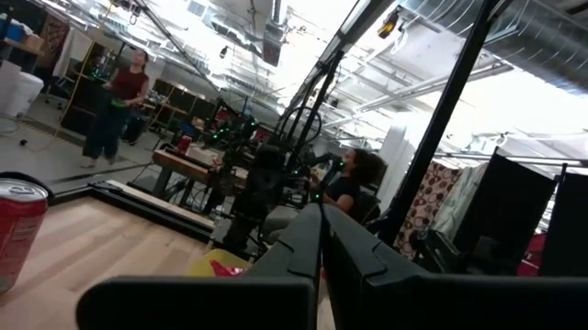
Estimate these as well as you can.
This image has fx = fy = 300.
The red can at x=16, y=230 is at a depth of 0.33 metres.
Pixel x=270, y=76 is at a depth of 5.34 metres.
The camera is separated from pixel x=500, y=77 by 3.18 metres.
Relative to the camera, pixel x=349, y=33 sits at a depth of 2.60 metres.
